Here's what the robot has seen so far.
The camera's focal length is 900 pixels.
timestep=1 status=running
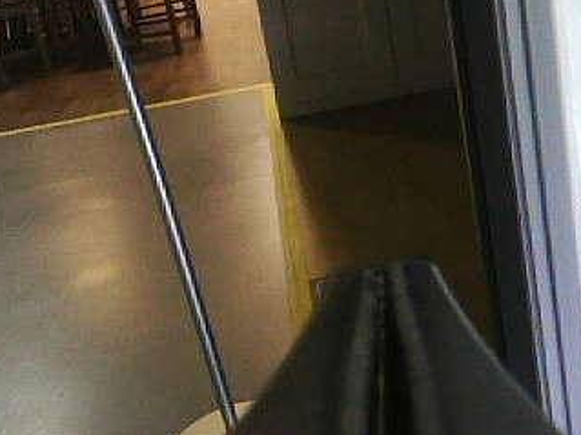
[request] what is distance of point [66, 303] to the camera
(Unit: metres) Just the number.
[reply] 2.44
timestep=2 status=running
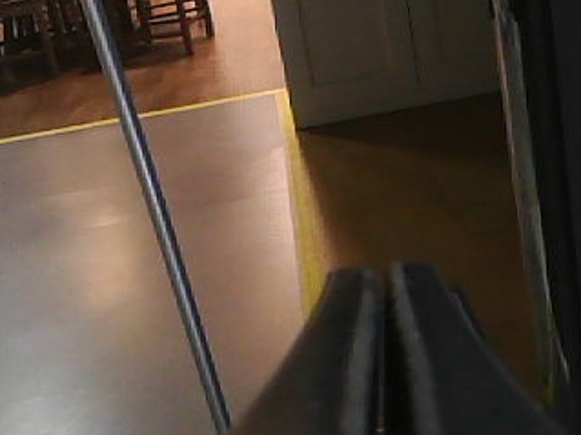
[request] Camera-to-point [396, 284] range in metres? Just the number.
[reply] 0.11
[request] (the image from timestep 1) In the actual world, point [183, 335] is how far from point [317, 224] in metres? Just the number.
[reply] 0.57
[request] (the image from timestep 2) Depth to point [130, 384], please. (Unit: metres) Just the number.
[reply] 2.00
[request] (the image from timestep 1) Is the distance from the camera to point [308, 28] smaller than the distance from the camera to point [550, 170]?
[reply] nope
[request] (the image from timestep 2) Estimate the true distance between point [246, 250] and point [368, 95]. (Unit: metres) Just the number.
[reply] 1.07
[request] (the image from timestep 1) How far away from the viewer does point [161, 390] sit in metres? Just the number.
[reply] 1.97
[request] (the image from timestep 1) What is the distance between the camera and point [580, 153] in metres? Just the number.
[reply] 0.75
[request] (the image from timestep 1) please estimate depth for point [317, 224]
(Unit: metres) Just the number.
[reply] 2.55
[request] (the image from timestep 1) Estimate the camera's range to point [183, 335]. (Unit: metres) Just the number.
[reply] 2.15
